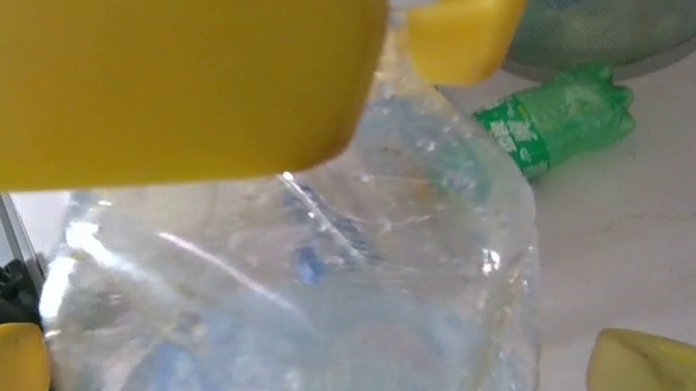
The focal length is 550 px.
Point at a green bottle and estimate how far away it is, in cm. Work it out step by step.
Pixel: (559, 119)
Opposite edges: (544, 84), (575, 153)
Size in pixels = √((575 − 544)² + (153 − 84)²) = 76 px
Physical size ≈ 5.2 cm
Depth = focal length × physical size / size in pixels = 550 × 5.2 / 76 = 37.6 cm
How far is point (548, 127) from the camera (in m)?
0.37
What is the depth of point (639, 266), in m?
0.34
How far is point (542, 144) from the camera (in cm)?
36.7
